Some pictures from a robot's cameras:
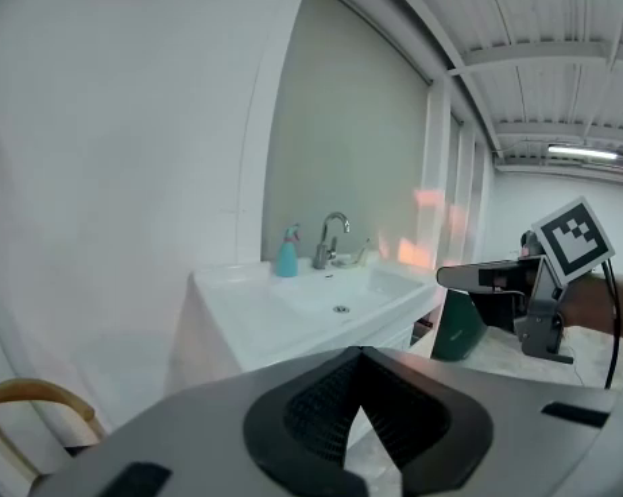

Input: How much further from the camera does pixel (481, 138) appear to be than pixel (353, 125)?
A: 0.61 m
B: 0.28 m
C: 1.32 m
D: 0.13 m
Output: C
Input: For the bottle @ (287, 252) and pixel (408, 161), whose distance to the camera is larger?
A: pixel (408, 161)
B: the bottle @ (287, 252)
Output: A
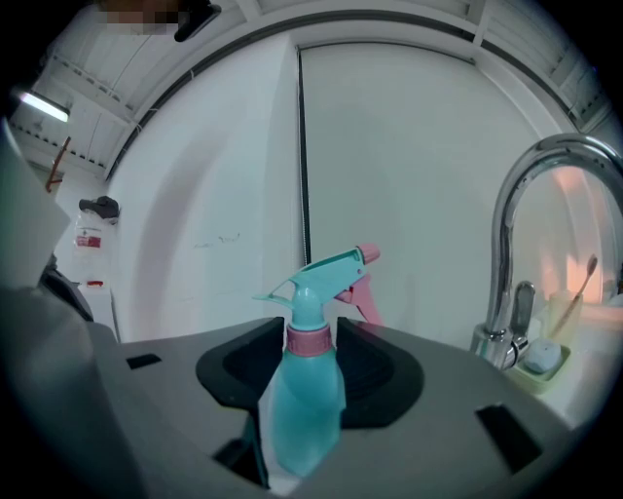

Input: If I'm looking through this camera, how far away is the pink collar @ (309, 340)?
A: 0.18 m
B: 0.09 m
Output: B
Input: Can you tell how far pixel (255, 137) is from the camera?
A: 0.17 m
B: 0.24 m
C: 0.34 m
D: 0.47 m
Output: B
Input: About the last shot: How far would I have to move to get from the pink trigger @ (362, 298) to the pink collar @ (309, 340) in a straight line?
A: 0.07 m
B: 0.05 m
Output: B
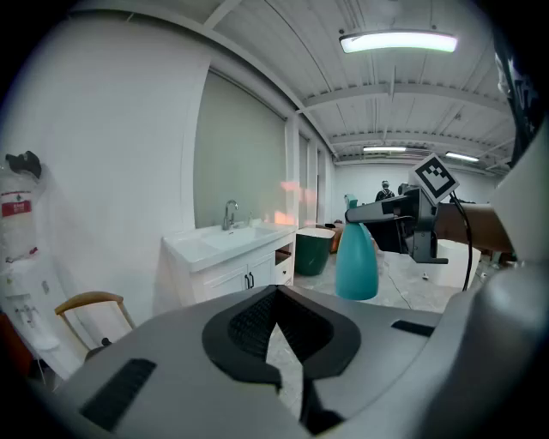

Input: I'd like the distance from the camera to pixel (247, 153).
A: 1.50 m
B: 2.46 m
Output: A
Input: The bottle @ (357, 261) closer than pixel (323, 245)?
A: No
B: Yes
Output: B
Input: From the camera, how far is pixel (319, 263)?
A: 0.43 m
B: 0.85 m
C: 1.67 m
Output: C
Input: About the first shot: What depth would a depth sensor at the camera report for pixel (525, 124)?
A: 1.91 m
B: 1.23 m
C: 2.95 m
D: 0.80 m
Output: A
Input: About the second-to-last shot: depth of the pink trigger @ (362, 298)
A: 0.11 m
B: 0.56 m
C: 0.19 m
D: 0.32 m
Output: A
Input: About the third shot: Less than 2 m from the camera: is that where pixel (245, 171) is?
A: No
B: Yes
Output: B
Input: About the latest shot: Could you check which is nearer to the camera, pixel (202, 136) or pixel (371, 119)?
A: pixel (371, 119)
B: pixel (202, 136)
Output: B
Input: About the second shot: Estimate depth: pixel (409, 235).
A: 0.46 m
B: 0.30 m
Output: B
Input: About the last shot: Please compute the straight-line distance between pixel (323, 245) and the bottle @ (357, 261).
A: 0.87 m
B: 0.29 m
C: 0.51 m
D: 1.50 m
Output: D
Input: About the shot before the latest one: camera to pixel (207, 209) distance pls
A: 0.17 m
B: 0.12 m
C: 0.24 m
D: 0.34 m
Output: C
